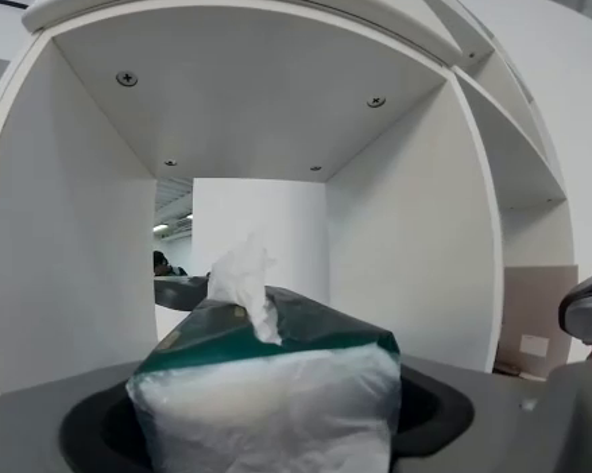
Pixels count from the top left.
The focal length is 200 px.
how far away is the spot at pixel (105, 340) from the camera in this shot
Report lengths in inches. 4.2 inches or so.
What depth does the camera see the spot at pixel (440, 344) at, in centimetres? That's 12.7 centimetres.
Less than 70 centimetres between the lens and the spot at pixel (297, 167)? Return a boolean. True
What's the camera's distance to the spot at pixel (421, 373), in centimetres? 7.0 centimetres or so.
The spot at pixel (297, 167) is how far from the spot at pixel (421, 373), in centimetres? Straight line: 25.3 centimetres.
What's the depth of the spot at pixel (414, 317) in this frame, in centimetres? The depth is 15.5 centimetres.
